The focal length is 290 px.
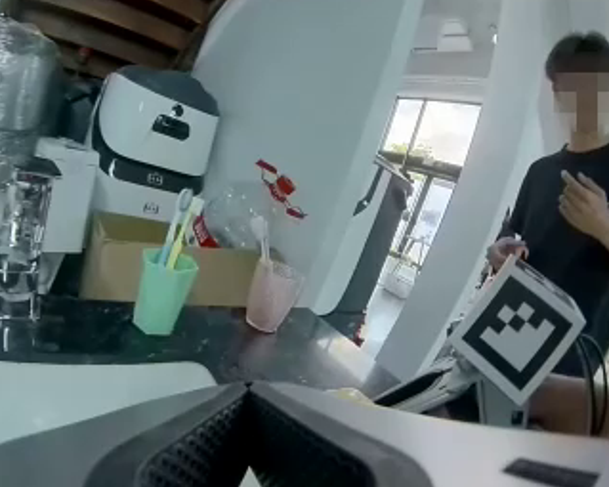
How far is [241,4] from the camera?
1536mm

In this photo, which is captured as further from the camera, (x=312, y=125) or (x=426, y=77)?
(x=426, y=77)

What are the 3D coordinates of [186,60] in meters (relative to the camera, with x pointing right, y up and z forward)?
(-0.829, 1.389, 1.809)

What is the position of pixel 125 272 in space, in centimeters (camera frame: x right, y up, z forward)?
(-39.6, -6.6, 55.8)

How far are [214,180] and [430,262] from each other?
1.188m

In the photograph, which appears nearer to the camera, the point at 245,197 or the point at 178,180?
the point at 245,197

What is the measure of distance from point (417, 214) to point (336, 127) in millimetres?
5149

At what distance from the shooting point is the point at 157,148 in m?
1.056

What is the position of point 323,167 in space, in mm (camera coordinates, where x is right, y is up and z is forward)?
(65, 246, 926)

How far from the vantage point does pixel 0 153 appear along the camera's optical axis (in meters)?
0.690

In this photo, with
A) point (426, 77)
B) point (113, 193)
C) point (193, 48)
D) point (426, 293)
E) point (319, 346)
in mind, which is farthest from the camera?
point (426, 77)

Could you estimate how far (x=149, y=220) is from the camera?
3.594ft

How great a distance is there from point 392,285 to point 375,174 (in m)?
2.970

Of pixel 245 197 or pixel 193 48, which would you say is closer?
pixel 245 197

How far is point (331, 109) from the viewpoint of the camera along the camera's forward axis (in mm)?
930

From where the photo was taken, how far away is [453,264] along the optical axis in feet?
4.650

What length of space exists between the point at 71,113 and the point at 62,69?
64.5cm

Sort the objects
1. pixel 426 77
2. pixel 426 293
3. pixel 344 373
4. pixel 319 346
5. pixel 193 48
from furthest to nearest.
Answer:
pixel 426 77 > pixel 193 48 > pixel 426 293 > pixel 319 346 > pixel 344 373

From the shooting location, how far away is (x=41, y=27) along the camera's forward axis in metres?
1.140

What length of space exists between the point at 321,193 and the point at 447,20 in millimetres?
5486

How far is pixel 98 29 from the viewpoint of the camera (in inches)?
55.19

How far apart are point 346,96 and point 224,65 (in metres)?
1.084

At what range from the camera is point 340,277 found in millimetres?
1417
